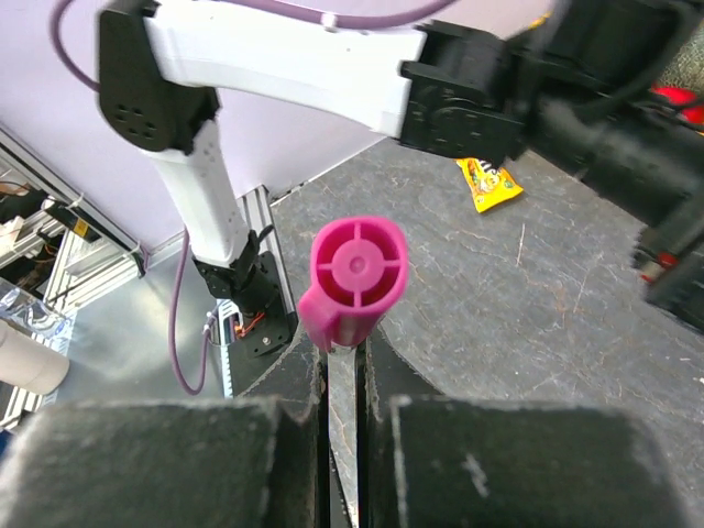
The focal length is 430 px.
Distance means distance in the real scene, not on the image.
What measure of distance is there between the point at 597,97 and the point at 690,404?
0.294 meters

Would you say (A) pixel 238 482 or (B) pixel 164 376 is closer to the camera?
(A) pixel 238 482

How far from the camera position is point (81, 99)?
699 millimetres

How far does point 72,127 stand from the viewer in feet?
2.370

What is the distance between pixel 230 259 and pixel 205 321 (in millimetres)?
225

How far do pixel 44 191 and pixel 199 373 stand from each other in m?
0.448

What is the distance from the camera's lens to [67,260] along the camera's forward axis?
0.997 metres

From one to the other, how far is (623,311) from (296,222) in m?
0.514

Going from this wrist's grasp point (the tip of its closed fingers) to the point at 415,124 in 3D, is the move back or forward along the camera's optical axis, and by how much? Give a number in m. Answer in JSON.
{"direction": "forward", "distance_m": 0.129}

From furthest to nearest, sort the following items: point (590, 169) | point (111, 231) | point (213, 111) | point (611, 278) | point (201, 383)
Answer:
point (111, 231), point (201, 383), point (611, 278), point (213, 111), point (590, 169)

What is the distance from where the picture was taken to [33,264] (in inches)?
49.86

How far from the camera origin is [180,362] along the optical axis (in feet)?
2.209

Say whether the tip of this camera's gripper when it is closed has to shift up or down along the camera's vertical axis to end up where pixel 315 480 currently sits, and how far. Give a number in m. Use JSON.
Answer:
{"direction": "down", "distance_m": 0.018}

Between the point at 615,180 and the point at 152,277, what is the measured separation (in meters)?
0.819

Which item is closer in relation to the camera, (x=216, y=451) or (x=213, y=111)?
(x=216, y=451)

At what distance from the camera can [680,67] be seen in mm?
495

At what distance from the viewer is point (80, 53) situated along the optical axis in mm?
655

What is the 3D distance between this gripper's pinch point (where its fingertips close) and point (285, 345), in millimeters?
466

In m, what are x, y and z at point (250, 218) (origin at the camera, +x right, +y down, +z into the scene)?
(-0.194, -0.090, 0.838)

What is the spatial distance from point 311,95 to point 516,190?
0.383m

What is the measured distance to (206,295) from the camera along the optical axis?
29.41 inches

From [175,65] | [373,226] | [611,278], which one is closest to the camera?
[373,226]

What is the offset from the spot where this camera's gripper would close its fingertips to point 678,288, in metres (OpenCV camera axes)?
(0.176, -0.005, 0.076)

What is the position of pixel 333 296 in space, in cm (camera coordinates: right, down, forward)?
(-0.3, 0.6, 8.1)

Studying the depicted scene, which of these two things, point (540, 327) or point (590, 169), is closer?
point (590, 169)

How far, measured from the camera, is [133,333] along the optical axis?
768 mm

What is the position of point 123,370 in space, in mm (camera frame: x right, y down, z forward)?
(-380, 178, 717)
